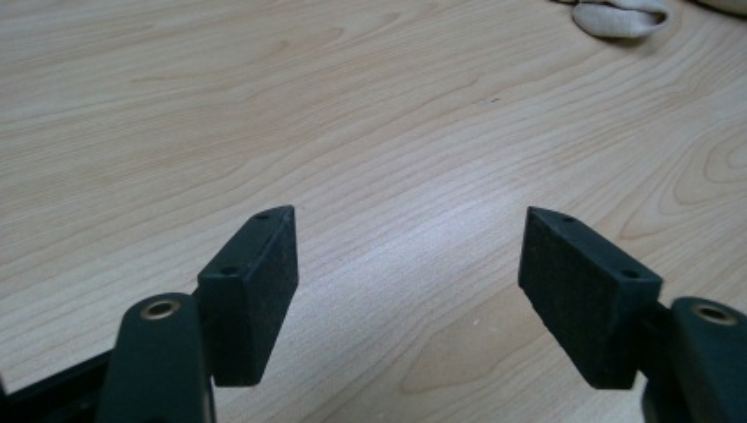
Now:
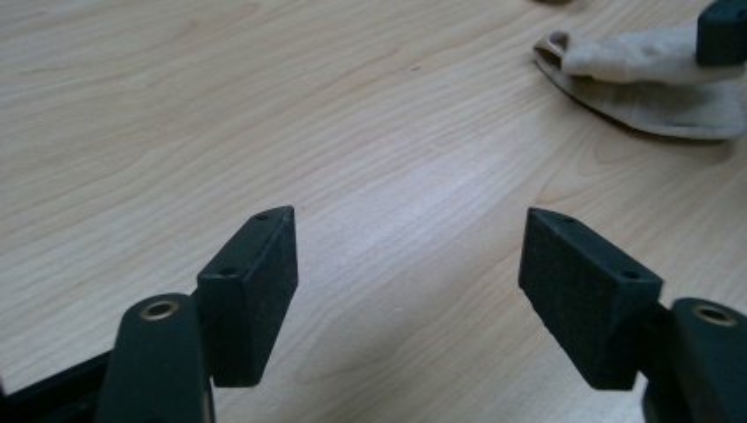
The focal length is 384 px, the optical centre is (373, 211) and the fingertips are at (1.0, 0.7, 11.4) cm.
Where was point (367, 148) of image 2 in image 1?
[455, 173]
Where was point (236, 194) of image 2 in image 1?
[334, 207]
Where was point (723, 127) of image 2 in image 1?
out of view
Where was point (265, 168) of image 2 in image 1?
[360, 184]
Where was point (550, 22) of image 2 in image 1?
[621, 62]
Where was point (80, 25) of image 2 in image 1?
[183, 39]
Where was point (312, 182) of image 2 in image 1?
[406, 201]
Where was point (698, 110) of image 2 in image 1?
out of view
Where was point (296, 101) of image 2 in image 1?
[385, 122]
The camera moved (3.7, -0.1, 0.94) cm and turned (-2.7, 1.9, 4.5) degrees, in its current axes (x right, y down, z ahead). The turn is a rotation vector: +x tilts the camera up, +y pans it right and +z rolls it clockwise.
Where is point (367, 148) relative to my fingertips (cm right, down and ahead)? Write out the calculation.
Match in image 1: (455, 173)
Lens distortion: small
With the camera's turn undone = (455, 173) rotated by (2.7, -1.9, -4.5) degrees = (438, 149)
Disparity in x = 438 − 367 = 71 px
Pixels from centre = 438 − 373 = 65 px
Depth = (focal length × move right − pixels from centre × move ahead) / disparity = (384 × 3.7 − 65 × 0.94) / 71 = (1420.8 − 61.1) / 71 = 1359.7 / 71 = 19.2 cm
Right of the camera = (x − centre x) × depth / focal length = (367 − 373) × 19.2 / 384 = -0.3 cm
Down from the camera = (y − centre y) × depth / focal length = (148 − 211) × 19.2 / 384 = -3.1 cm
From the fingertips = (right, down, depth) − fingertips = (-0.3, -3.1, 19.2) − (1.0, 0.7, 11.4) = (-1.3, -3.8, 7.8) cm
Between the fingers? no
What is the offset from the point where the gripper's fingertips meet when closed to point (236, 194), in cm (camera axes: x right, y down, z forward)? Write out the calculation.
Match in image 1: (334, 207)
Lens distortion: small
With the camera's turn undone = (334, 207) rotated by (2.7, -1.9, -4.5) degrees = (320, 192)
Disparity in x = 320 − 236 = 84 px
Pixels from centre = 320 − 373 = -53 px
Depth = (focal length × move right − pixels from centre × move ahead) / disparity = (384 × 3.7 − (-53) × 0.94) / 84 = (1420.8 − (-49.82)) / 84 = 1470.62 / 84 = 17.5 cm
Right of the camera = (x − centre x) × depth / focal length = (236 − 373) × 17.5 / 384 = -6.2 cm
Down from the camera = (y − centre y) × depth / focal length = (194 − 211) × 17.5 / 384 = -0.8 cm
From the fingertips = (right, down, depth) − fingertips = (-6.2, -0.8, 17.5) − (1.0, 0.7, 11.4) = (-7.2, -1.5, 6.1) cm
Between the fingers? no
